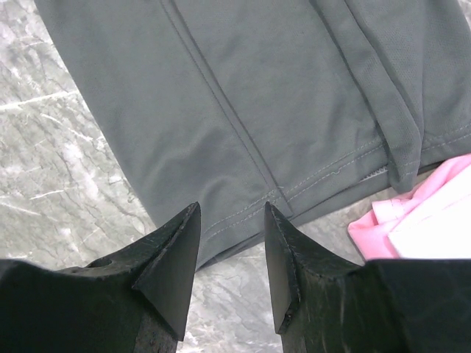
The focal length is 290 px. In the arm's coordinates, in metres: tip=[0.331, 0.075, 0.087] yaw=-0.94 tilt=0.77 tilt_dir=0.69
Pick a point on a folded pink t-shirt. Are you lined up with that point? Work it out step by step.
Folded pink t-shirt: at (412, 221)
Where the gripper would land, going straight down: (241, 188)
Error right in the image ≈ 0.112 m
Error up in the image ≈ -0.015 m
Image right, in the arm's axes = (cos(yaw), sin(yaw)) = (cos(-0.94), sin(-0.94)) = (0.590, -0.808)
Image up, in the arm's axes = (-sin(yaw), cos(yaw)) = (0.808, 0.590)
Move = error right × image right + error up × image up = 0.112 × (0.590, -0.808) + (-0.015) × (0.808, 0.590) = (0.054, -0.099) m
Target = tip + move = (0.331, 0.075) + (0.054, -0.099) = (0.385, -0.024) m
Distance to move = √(0.054² + (-0.099)²) = 0.113 m
Lined up (within 0.02 m)? 0.113 ≥ 0.02, so no
